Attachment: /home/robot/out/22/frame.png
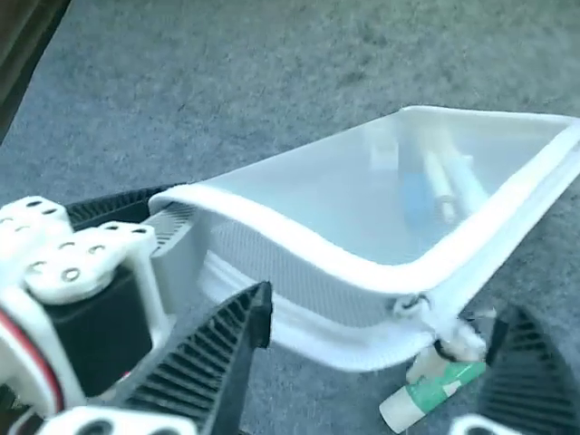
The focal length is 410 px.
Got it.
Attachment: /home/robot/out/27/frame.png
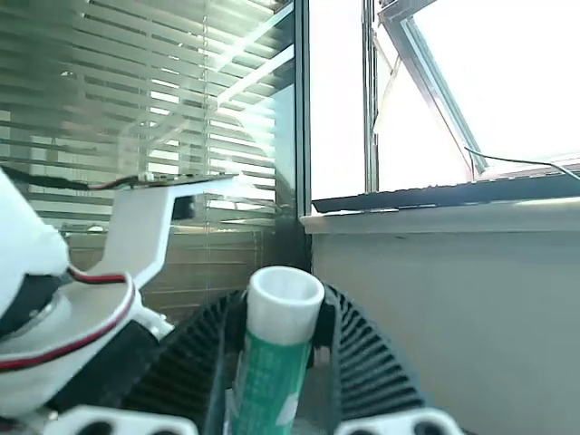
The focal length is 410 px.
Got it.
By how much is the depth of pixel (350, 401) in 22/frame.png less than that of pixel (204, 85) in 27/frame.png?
39.2 centimeters
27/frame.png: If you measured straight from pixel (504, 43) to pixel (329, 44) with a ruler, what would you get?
33.0 centimeters
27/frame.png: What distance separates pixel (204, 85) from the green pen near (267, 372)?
62.5 centimeters
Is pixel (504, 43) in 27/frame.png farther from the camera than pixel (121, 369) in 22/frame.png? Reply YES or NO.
YES
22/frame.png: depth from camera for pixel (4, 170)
49.3 centimeters
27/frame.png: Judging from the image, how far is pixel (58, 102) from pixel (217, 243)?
29.8 centimeters
